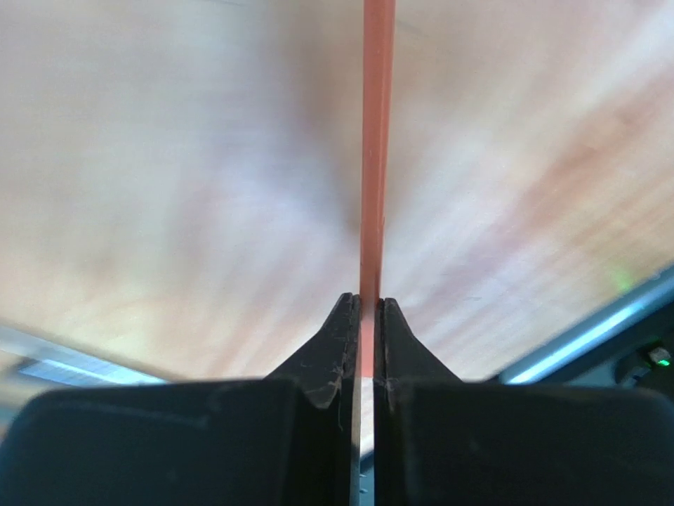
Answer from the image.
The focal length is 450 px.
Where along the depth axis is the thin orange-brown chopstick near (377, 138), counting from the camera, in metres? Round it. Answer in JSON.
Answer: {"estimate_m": 0.13}
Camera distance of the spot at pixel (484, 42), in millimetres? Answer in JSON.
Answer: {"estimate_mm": 109}
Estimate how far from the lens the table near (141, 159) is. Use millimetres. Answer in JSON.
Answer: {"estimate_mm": 137}
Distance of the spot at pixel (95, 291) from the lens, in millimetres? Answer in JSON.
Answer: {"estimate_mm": 183}
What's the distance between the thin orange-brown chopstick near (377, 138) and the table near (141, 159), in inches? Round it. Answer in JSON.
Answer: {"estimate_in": 3}
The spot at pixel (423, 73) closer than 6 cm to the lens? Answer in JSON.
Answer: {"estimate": false}
